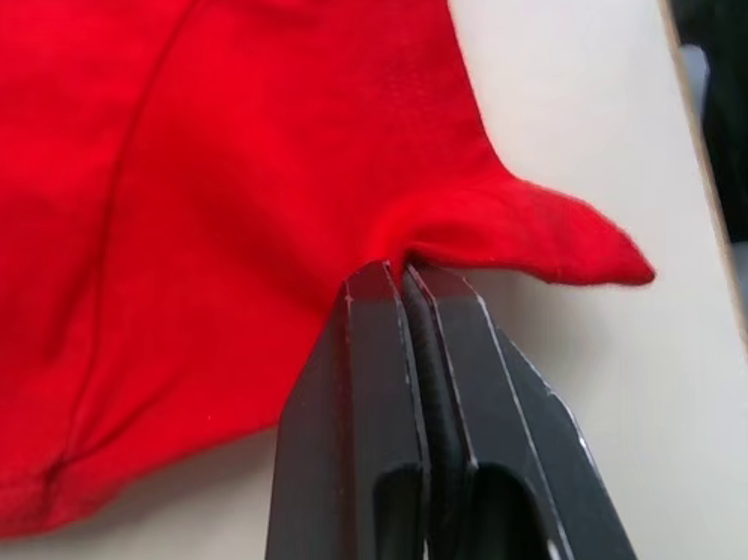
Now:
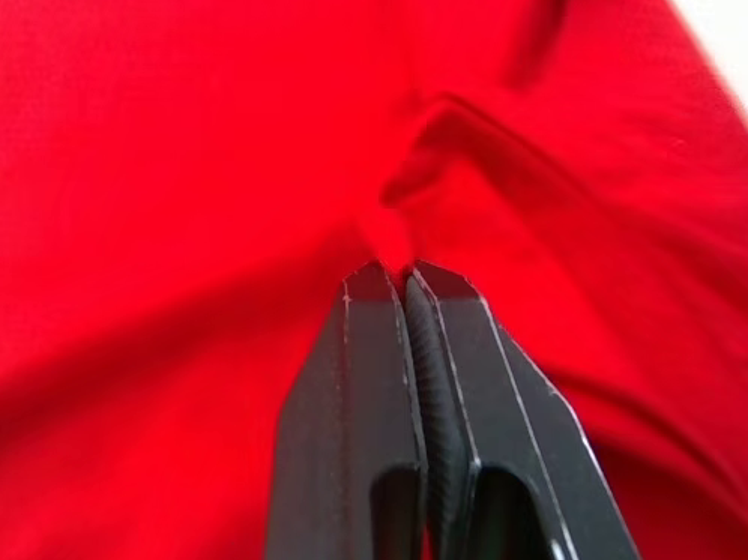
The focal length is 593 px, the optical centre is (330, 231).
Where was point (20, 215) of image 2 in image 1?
out of view
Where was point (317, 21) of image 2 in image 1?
out of view
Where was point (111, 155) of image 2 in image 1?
out of view
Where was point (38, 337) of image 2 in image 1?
out of view
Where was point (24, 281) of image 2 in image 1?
out of view
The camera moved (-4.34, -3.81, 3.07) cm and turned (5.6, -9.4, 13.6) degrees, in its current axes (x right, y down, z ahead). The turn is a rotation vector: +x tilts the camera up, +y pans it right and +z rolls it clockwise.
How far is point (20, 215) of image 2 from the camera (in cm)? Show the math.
In image 1: out of view, so can't triangulate
Depth ≈ 12.6 cm
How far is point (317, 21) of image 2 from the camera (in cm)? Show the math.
In image 1: out of view, so can't triangulate
Depth ≈ 13.7 cm
